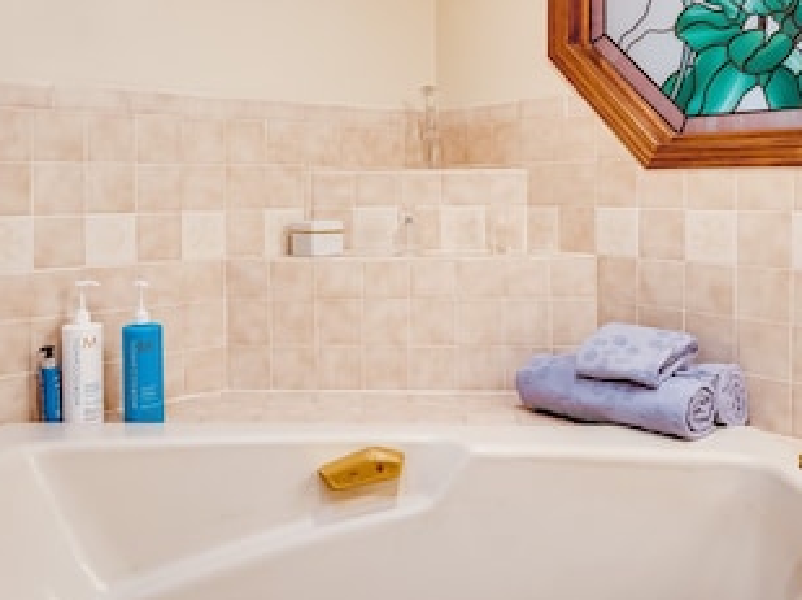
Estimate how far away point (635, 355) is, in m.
1.566
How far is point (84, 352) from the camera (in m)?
1.599
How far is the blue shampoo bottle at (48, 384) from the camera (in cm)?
160.7
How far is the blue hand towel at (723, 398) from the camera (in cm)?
152.2
